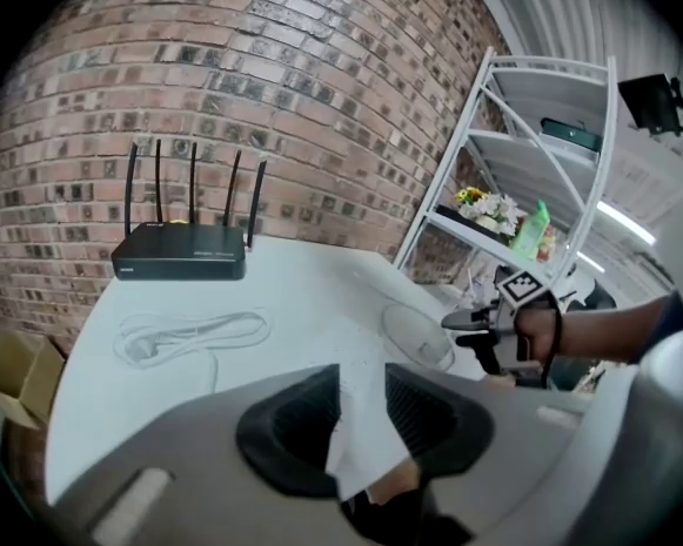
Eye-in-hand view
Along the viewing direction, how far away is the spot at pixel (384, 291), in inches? about 18.8 in
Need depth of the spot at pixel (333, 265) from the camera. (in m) about 0.512 m
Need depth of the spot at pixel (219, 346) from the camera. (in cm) about 18.6 cm
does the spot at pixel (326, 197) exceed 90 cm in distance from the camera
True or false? false
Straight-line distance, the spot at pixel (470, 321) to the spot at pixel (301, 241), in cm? about 53.5 cm
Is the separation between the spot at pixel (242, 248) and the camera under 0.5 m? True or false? true
